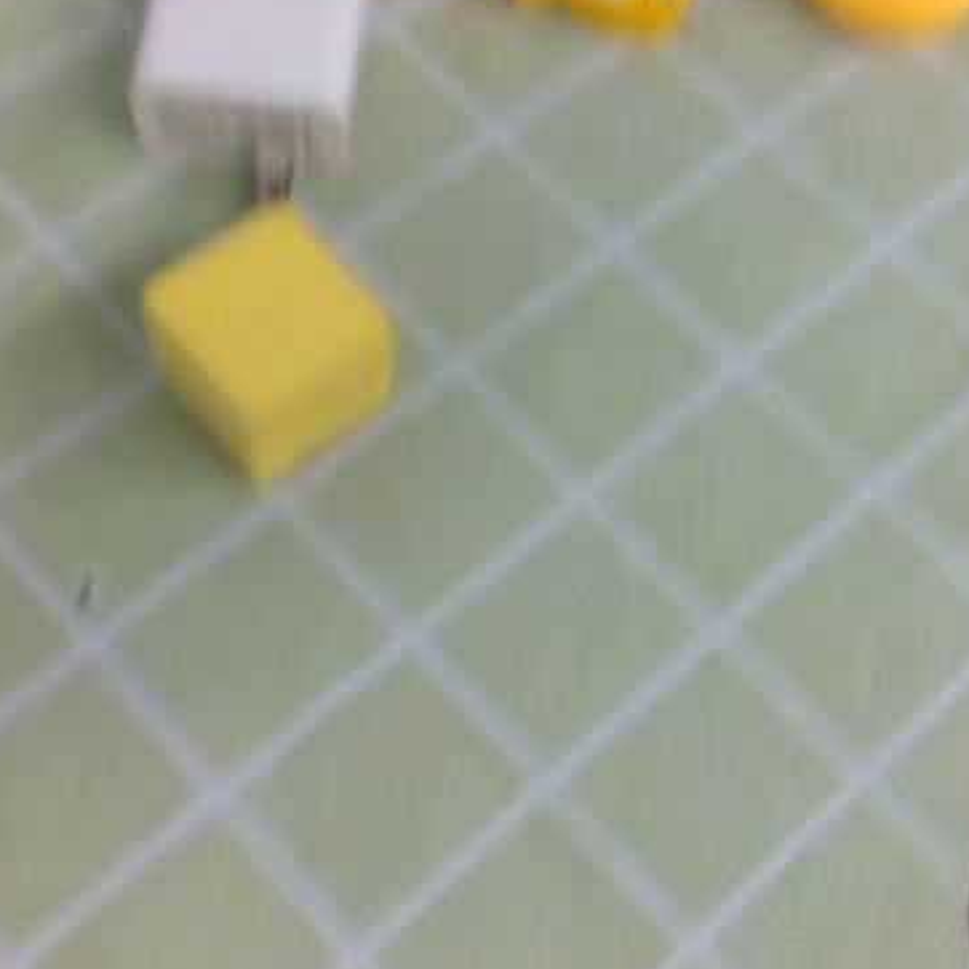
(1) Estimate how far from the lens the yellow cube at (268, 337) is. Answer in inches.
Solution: 12.9 in.
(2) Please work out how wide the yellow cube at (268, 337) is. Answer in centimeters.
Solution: 4.5 cm.
